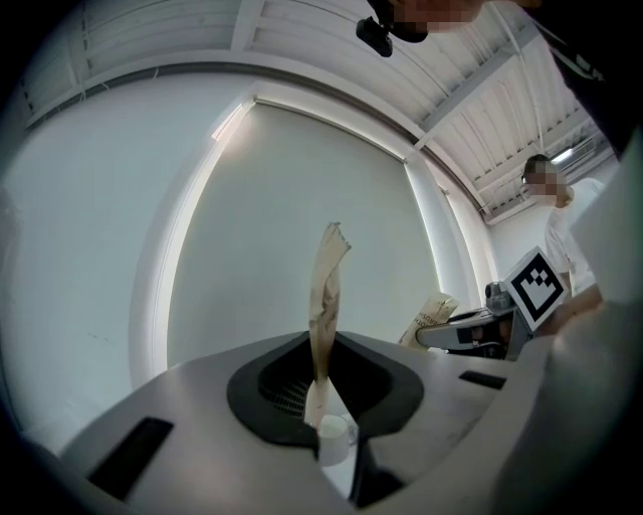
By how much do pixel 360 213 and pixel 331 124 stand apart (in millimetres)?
918

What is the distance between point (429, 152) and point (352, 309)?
2.066m

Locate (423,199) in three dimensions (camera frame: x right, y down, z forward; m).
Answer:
(0.914, -0.518, 1.164)

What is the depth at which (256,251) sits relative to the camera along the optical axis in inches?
19.05

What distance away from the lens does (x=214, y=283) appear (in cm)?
39.8

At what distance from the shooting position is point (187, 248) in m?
0.386

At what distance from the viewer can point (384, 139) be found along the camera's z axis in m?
1.152

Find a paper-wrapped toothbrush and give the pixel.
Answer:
(329,291)

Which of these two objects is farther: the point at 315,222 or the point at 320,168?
the point at 320,168

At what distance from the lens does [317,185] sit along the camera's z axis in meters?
0.708

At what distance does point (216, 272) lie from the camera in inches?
16.13

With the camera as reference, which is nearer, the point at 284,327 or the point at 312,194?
the point at 284,327

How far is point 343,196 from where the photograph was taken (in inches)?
29.82

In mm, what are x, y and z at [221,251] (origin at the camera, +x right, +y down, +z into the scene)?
(-319, -17, 435)

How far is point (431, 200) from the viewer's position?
1104 millimetres

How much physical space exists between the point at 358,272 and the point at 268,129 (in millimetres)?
956

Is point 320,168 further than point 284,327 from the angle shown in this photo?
Yes

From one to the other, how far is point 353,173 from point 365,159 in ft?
0.967
